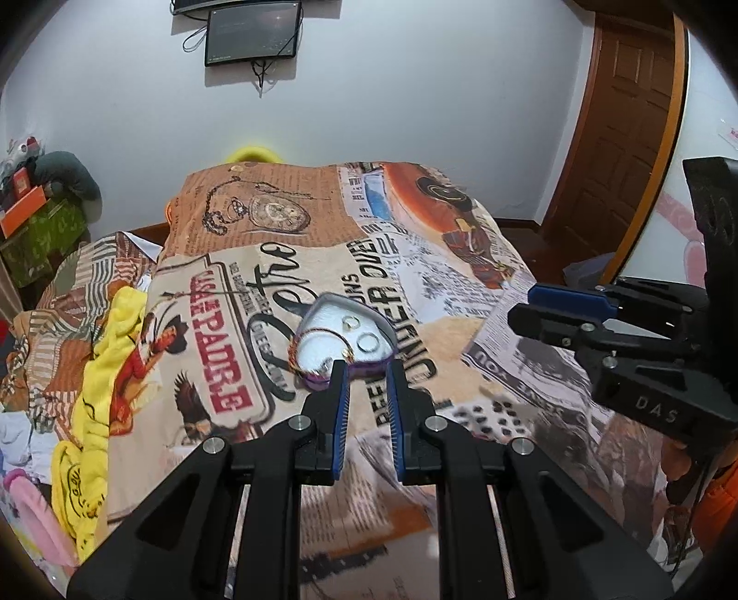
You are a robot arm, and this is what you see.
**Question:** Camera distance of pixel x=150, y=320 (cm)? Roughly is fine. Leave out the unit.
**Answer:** 28

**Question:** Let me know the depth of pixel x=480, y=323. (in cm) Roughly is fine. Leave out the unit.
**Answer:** 33

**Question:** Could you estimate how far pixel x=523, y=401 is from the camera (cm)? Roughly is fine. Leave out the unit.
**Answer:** 24

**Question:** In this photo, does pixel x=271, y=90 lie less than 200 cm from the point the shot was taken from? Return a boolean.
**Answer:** True

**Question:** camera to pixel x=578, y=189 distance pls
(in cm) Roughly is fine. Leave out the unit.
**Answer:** 152

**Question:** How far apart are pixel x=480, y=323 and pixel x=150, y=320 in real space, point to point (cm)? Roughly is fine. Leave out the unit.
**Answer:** 42

